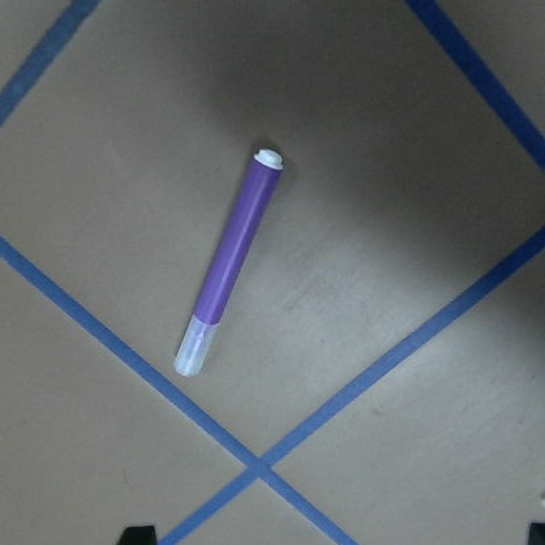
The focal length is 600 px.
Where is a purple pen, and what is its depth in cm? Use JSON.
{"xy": [266, 163], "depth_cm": 29.7}
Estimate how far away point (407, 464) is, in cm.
37.3
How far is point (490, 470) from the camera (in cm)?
37.2
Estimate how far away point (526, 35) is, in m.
0.281
